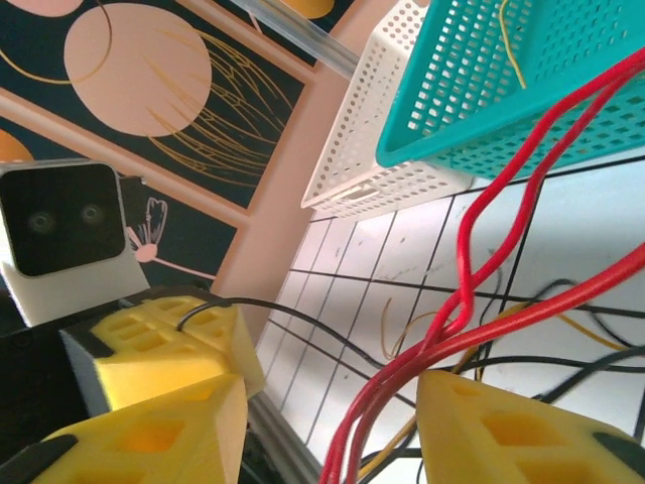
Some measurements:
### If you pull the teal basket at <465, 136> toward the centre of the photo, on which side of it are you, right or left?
left

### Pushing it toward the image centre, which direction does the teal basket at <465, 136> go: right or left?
left

